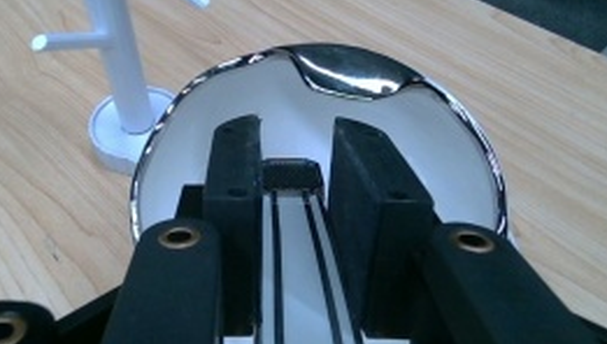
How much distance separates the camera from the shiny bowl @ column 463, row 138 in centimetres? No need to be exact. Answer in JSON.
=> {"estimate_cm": 18}
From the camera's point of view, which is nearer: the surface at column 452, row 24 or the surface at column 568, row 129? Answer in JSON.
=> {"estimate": "surface at column 568, row 129"}
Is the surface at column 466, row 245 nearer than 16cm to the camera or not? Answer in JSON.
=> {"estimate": true}
